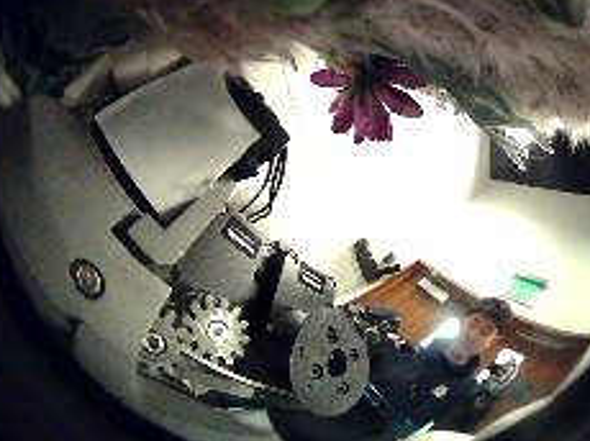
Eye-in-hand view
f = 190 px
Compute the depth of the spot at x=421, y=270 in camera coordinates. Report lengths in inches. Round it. ~59 in.
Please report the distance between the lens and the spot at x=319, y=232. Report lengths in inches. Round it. ~52 in.
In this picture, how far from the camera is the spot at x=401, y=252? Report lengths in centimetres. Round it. ~159 cm.
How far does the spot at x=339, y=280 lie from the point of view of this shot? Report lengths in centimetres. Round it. ~151 cm.
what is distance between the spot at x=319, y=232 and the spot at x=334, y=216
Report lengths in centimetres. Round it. ~14 cm.
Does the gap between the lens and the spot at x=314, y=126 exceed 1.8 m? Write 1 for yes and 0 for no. 0
